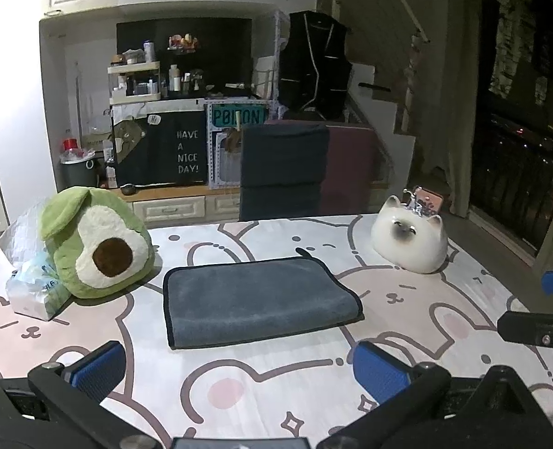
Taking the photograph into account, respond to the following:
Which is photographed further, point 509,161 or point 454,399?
point 509,161

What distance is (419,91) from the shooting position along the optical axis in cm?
273.2

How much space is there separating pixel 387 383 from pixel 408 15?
2734 mm

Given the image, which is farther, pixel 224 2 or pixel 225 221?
pixel 225 221

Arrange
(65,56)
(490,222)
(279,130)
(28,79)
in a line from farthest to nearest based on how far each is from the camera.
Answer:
(490,222) > (65,56) > (28,79) > (279,130)

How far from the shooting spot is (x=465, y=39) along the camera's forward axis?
8.124 feet

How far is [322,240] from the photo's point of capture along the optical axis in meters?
0.76

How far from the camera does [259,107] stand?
2163 mm

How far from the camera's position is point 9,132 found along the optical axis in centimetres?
163.3

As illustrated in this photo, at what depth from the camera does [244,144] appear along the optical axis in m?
1.32

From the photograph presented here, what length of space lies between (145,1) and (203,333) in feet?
6.37

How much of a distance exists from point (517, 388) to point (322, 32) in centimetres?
227.3

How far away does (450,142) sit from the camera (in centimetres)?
287.9

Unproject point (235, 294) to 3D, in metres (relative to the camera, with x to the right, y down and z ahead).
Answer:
(-0.065, 0.114, 0.549)

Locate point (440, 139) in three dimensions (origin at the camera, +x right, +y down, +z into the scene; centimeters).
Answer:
(159.6, -84.9, 302.1)

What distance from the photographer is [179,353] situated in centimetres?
43.8

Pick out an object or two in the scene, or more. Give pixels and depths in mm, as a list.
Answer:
- grey towel (259, 301): 537 mm
- green avocado plush (98, 251): 495 mm
- plastic bag (31, 283): 428 mm
- white cat-shaped ceramic (411, 241): 656 mm
- dark chair (282, 172): 1437 mm
- table (194, 393): 381 mm

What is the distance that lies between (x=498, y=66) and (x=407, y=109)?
2.792ft
